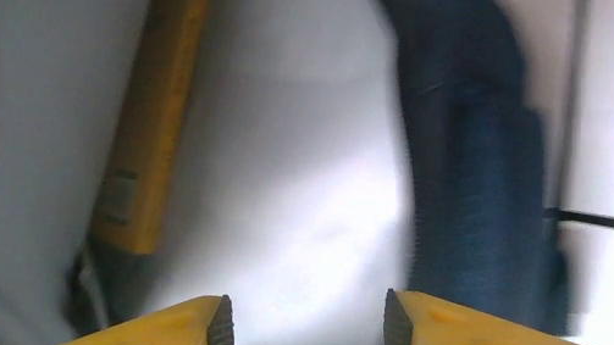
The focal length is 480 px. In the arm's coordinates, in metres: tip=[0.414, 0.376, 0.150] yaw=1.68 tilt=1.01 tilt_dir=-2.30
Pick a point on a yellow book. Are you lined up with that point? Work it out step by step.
Yellow book: at (151, 124)
Where the gripper would land if it went straight down: (525, 284)
Error right in the picture: about -0.229 m
Error up in the picture: about 0.097 m
Picture right, in the arm's axes = (cos(yaw), sin(yaw)) = (cos(1.68), sin(1.68)) = (-0.109, 0.994)
Picture up, in the arm's axes = (-sin(yaw), cos(yaw)) = (-0.994, -0.109)
Move = error right * picture right + error up * picture up = -0.229 * (-0.109, 0.994) + 0.097 * (-0.994, -0.109) = (-0.071, -0.238) m
Target = tip + move = (0.414, 0.376) + (-0.071, -0.238) = (0.343, 0.138) m
Distance to move = sqrt((-0.071)^2 + (-0.238)^2) = 0.248 m
Lined up (within 0.02 m)? 0.248 >= 0.02, so no
